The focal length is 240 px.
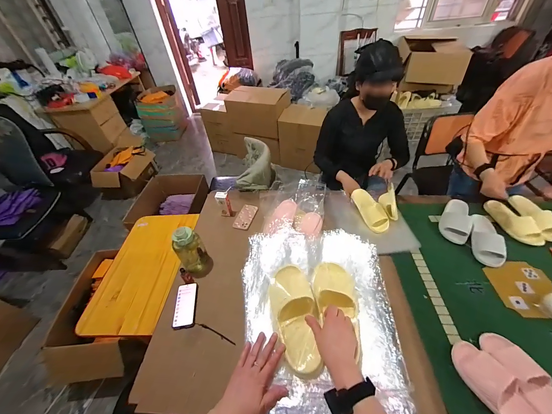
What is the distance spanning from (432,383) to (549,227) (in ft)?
3.18

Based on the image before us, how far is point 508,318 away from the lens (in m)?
0.83

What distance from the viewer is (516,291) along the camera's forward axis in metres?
0.90

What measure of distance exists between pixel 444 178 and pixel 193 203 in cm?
160.4

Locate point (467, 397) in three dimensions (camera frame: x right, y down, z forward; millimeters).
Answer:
(542, 538, 665)

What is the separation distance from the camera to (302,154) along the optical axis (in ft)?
8.27

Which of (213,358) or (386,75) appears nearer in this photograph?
(213,358)

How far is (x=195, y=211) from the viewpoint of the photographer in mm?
1484

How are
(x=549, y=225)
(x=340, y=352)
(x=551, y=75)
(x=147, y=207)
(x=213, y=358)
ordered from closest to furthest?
(x=340, y=352), (x=213, y=358), (x=551, y=75), (x=549, y=225), (x=147, y=207)

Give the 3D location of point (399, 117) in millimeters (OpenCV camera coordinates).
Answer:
(640, -466, 1222)

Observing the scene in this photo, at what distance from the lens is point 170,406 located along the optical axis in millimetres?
698

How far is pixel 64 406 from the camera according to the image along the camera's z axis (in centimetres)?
125.8

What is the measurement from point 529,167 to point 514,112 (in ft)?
1.18

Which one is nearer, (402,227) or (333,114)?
(402,227)

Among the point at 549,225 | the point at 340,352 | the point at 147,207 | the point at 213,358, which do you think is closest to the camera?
the point at 340,352

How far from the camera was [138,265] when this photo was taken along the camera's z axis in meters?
1.06

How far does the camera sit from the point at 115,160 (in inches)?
96.28

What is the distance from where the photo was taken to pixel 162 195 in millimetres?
1834

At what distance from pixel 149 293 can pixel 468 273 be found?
129.4 cm

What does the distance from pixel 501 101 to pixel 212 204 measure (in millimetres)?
1347

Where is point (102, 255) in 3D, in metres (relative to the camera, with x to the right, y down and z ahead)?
(-1.109, 0.311, 1.502)

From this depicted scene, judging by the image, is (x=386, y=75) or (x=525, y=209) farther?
(x=525, y=209)

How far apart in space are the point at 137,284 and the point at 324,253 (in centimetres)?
81.3
